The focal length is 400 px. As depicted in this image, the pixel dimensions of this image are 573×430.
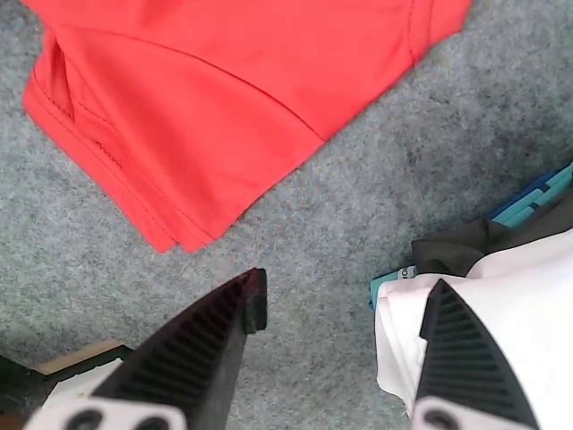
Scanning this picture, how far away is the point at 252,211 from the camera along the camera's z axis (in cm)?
23.2

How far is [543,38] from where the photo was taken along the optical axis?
0.672 feet

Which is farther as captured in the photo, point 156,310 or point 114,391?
point 156,310

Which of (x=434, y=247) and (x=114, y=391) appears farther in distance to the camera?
(x=434, y=247)

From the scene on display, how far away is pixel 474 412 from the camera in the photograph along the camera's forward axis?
0.074 m

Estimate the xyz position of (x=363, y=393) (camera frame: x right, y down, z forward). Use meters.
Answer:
(0.047, 0.124, 0.282)

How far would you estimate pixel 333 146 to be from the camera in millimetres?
221

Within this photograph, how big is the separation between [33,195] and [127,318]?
90 millimetres

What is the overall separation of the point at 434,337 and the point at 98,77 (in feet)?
0.644

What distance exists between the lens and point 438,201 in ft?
0.766

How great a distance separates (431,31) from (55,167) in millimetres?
209

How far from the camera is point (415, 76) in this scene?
20.9cm

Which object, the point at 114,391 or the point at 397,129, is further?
the point at 397,129

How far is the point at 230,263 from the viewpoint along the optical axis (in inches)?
9.56

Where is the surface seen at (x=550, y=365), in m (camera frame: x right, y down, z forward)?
(0.122, 0.072, 0.192)

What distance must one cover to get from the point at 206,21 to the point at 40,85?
0.296ft

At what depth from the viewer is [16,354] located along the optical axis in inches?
10.24
